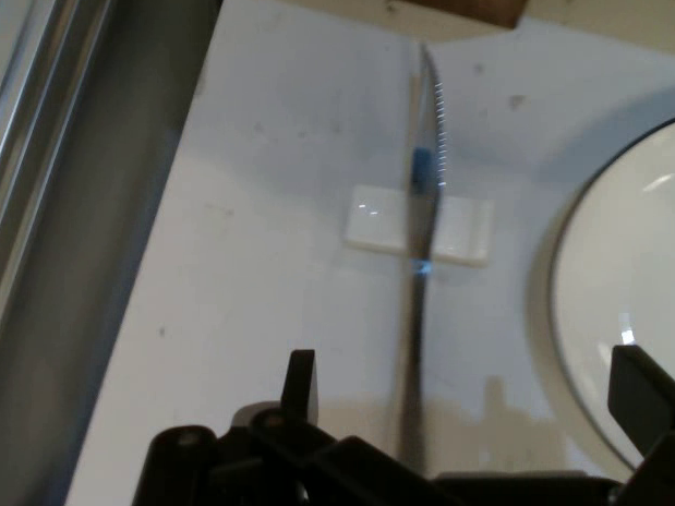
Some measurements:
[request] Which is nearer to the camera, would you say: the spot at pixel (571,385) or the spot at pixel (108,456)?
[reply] The spot at pixel (571,385).
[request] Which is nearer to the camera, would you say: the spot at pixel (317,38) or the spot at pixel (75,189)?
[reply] The spot at pixel (317,38).
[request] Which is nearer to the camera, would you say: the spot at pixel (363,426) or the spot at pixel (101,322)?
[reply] The spot at pixel (363,426).
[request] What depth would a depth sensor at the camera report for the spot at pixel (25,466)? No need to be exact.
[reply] About 613 mm.
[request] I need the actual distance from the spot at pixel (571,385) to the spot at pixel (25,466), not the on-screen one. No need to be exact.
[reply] About 524 mm.
